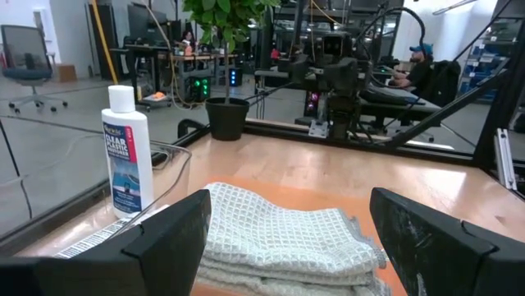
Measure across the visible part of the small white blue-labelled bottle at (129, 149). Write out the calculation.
True size ~ 5.2 cm
Edges: (107, 152), (149, 148)
Size in the image = sqrt((149 - 107)**2 + (152 - 148)**2) = 42 px
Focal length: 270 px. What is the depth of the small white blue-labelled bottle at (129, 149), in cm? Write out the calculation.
Depth = focal length * true size / size in the image = 270 * 5.2 / 42 = 33.4 cm
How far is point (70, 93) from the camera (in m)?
4.726
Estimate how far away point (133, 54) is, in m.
3.956
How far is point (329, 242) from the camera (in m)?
0.250
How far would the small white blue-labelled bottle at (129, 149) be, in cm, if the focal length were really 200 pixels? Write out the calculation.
Depth = focal length * true size / size in the image = 200 * 5.2 / 42 = 24.8 cm
